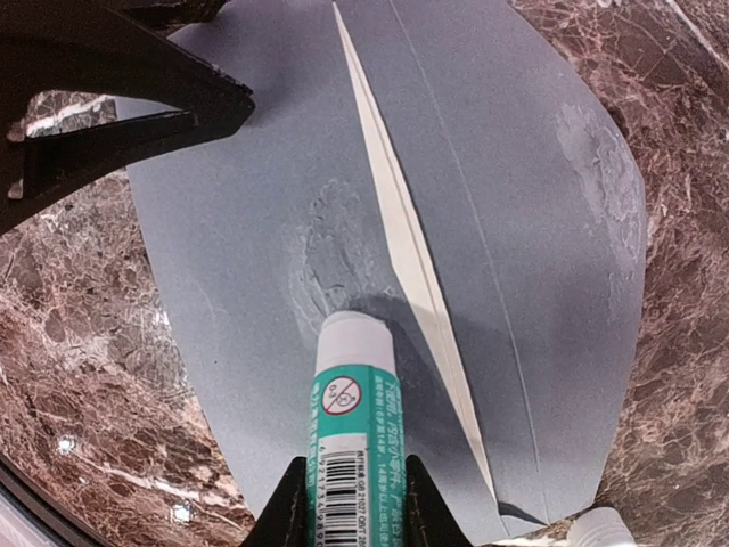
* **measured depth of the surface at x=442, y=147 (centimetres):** 10.8
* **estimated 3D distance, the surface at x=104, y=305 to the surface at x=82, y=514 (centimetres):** 14.4
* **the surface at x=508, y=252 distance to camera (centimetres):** 10.8
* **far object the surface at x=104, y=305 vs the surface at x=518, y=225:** surface at x=104, y=305
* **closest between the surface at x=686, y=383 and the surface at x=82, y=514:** surface at x=686, y=383
